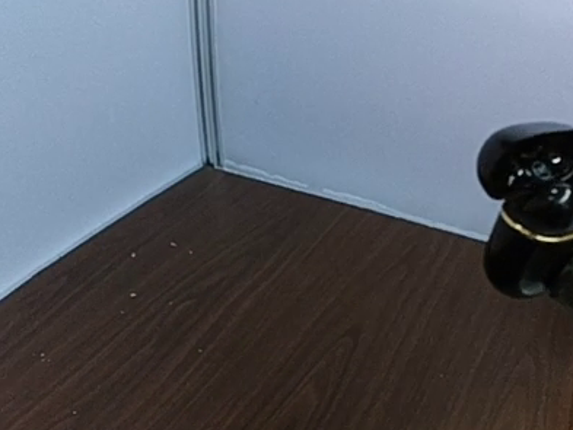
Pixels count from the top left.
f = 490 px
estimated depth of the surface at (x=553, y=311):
52 centimeters
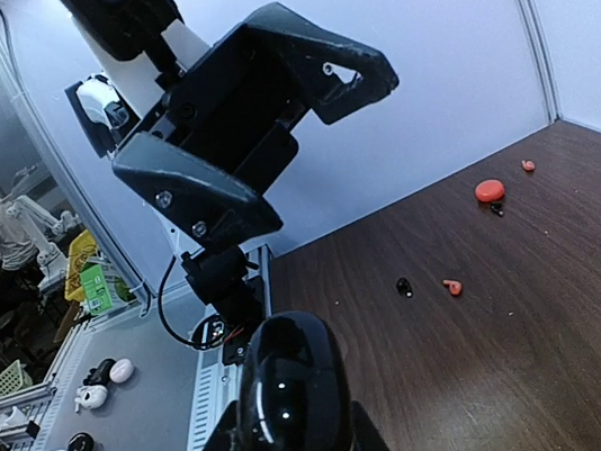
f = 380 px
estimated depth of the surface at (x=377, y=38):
64 centimeters
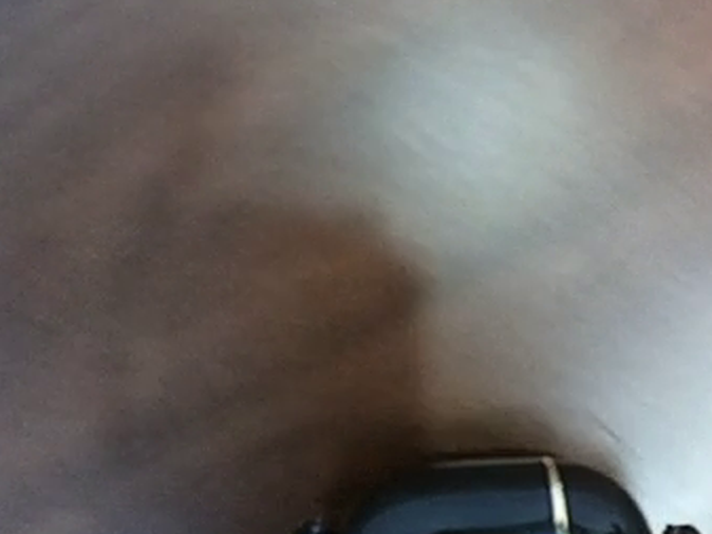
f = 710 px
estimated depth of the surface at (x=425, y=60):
10 centimeters
